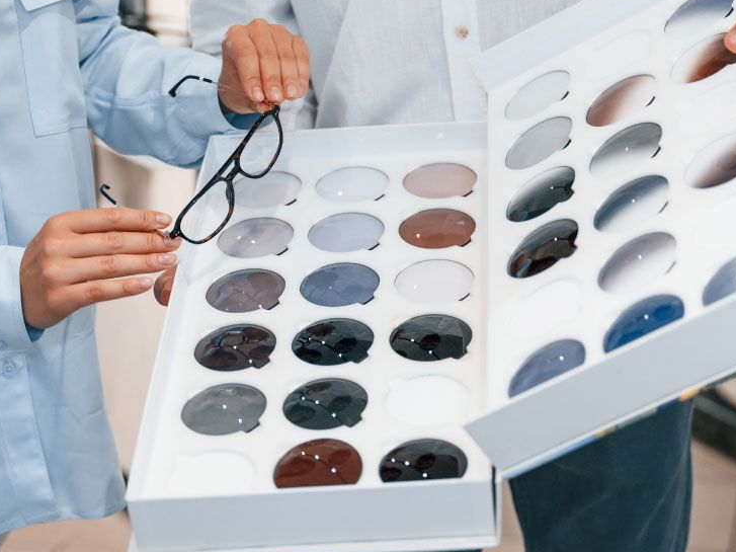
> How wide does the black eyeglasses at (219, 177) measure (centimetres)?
13.0 centimetres, roughly.
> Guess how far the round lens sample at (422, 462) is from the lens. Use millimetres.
It's 1247 millimetres away.
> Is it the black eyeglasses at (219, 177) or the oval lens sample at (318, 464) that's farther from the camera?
Farther: the black eyeglasses
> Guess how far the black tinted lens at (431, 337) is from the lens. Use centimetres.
Depth: 134.6 centimetres.
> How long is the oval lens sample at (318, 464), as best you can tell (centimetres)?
close to 6.1 centimetres
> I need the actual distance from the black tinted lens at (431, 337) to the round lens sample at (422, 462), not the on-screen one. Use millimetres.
Roughly 130 millimetres.
